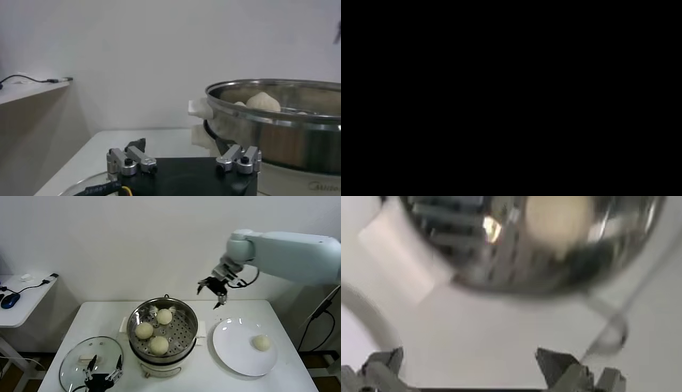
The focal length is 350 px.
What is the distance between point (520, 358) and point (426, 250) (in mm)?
274

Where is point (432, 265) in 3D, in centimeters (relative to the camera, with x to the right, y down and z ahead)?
(-8.2, -3.0, 35.6)

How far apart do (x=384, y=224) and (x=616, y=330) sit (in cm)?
44.3

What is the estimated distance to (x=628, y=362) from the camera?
65.0 cm

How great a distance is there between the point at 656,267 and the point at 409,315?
440 mm

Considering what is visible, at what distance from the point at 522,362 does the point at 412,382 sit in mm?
173

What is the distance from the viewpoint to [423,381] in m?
0.494

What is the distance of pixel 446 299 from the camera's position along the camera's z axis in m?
0.500

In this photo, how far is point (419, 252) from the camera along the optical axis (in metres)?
0.346

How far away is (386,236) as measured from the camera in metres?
0.333

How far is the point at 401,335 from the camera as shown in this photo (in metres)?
0.475

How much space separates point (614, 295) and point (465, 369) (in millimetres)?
285

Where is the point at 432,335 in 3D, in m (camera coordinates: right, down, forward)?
(-0.113, 0.060, 0.495)

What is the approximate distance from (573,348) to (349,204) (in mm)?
410

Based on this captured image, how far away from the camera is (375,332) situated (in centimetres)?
45.9

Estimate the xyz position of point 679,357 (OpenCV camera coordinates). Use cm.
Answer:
(29.7, 11.2, 69.6)

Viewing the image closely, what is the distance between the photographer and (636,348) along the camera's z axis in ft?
2.146

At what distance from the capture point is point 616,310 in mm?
630
